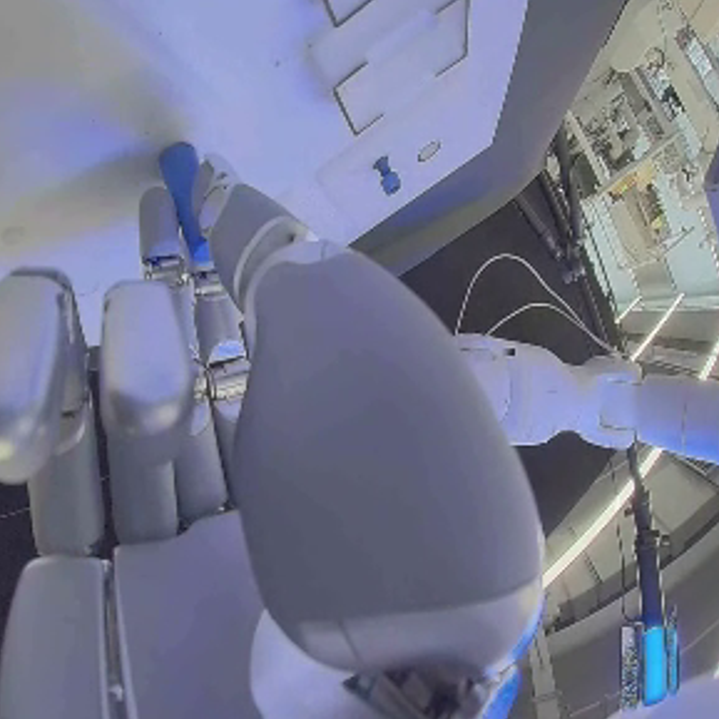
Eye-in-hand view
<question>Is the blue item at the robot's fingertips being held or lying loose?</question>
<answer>Held between the fingers</answer>
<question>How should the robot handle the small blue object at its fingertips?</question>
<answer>Pinch it gently but firmly</answer>
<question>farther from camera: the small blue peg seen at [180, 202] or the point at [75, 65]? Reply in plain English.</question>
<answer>Between the point at [75, 65] and the small blue peg seen at [180, 202], the one that lies farther from the camera is the small blue peg seen at [180, 202].</answer>
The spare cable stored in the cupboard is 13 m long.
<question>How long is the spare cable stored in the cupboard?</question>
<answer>The spare cable is 13 m long.</answer>
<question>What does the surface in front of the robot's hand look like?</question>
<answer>It is a pale, smooth surface with some thin dark outlines marked on it.</answer>
